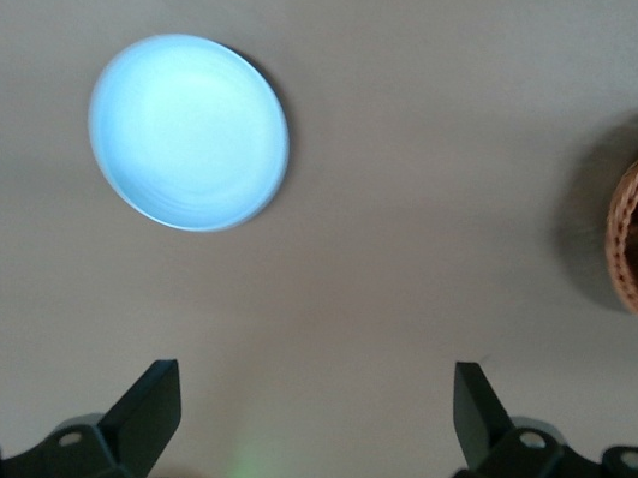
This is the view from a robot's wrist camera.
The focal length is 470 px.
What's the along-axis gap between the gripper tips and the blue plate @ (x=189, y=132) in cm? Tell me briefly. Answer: 33.9 centimeters in the pointing direction.
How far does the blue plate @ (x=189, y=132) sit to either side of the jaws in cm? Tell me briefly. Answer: 15.6 centimeters left.
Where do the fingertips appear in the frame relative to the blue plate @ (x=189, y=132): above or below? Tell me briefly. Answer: The fingertips appear below the blue plate @ (x=189, y=132) in the frame.
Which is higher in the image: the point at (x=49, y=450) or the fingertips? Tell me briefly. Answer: In the image, the fingertips appear higher than the point at (x=49, y=450).
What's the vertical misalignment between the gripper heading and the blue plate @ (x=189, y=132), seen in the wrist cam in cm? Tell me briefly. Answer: About 11.8 centimeters up.
